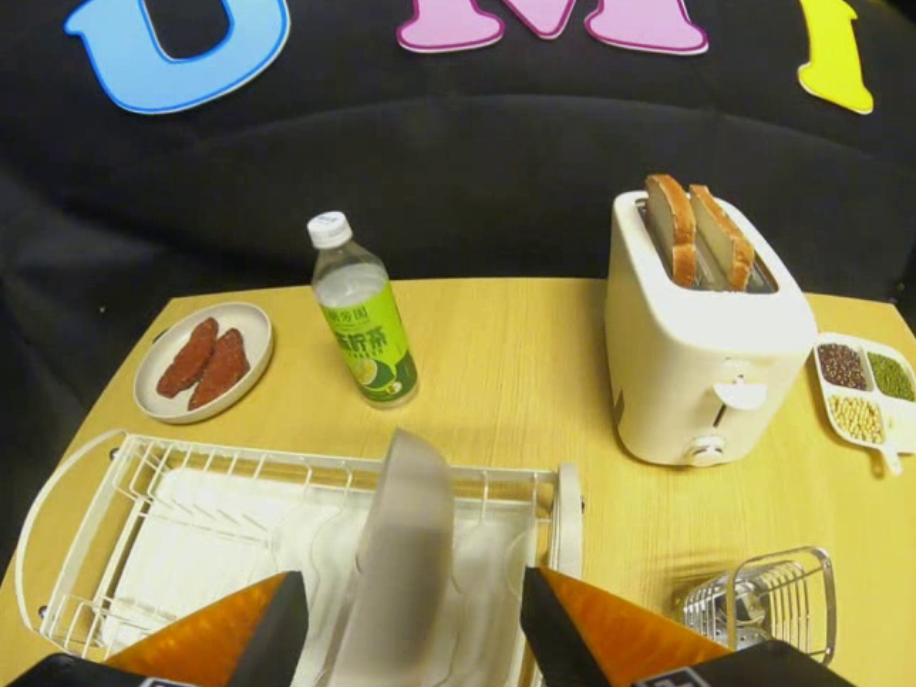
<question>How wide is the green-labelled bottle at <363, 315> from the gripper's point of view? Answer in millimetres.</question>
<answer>57 millimetres</answer>
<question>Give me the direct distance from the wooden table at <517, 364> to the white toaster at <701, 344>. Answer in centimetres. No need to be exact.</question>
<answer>23 centimetres</answer>
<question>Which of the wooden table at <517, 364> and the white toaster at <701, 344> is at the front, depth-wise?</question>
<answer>the white toaster</answer>
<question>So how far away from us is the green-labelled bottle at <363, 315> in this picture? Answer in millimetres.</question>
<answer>349 millimetres</answer>
